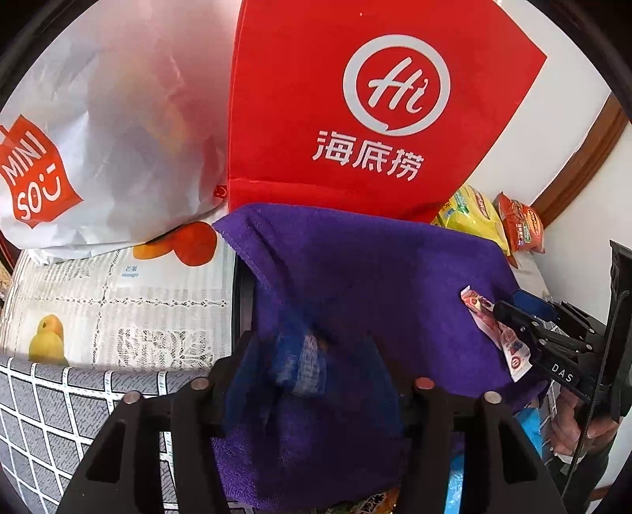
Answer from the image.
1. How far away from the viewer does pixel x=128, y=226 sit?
About 5.9 inches.
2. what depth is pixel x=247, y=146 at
About 6.2 inches.
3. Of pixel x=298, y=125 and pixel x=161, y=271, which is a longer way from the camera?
Pixel x=161, y=271.
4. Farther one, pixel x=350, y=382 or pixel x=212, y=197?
Pixel x=212, y=197.
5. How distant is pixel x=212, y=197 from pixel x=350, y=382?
About 8.0 inches.
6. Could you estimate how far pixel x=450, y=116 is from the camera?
About 5.5 inches.
